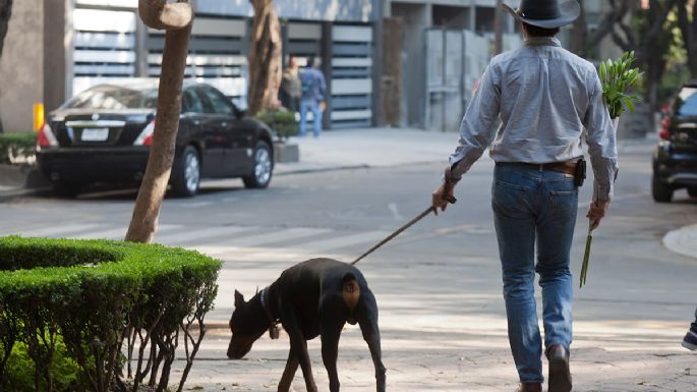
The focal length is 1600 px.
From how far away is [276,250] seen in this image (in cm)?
1455

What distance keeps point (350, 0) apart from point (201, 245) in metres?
25.9

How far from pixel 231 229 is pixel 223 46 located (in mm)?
19774

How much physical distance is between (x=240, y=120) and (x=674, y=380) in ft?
49.4

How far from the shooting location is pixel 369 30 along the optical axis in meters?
41.3

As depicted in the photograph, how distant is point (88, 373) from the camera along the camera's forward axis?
6090 mm

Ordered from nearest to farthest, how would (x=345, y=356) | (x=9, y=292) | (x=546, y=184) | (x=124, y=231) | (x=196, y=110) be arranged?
1. (x=9, y=292)
2. (x=546, y=184)
3. (x=345, y=356)
4. (x=124, y=231)
5. (x=196, y=110)

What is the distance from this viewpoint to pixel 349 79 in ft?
133

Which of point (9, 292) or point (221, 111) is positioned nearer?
point (9, 292)

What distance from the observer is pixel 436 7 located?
45688mm

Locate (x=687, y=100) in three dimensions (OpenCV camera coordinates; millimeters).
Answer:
(4274, -1207, 20219)

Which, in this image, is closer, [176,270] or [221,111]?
[176,270]

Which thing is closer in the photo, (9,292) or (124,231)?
(9,292)

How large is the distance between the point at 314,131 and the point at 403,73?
7822mm

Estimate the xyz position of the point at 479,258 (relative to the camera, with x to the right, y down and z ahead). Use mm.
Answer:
(1173, 555, 14320)

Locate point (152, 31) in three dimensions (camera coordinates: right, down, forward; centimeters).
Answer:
(-407, -342, 3325)

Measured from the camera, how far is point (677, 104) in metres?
20.3

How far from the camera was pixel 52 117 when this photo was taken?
20281 millimetres

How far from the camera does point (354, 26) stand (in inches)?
1604

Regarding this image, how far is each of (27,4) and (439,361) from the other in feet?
64.1

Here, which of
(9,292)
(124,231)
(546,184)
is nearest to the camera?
(9,292)

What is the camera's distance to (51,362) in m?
6.05

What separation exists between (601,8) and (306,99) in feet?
70.0
